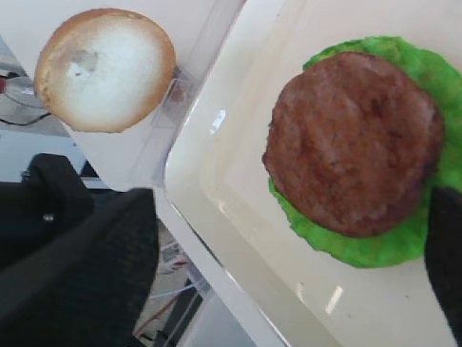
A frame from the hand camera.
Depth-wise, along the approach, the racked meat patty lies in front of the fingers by 0.094m.
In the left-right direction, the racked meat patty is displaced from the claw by 0.027m right.
